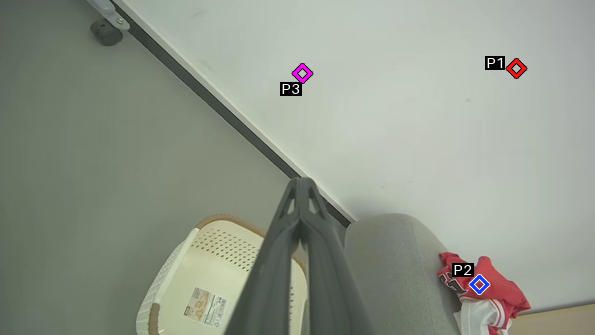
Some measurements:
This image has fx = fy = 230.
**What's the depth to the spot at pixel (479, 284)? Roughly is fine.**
0.47 metres

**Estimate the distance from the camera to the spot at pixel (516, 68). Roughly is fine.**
0.51 metres

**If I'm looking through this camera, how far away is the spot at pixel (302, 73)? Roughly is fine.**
0.59 metres

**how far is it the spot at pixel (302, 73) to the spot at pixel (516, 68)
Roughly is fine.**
0.51 metres

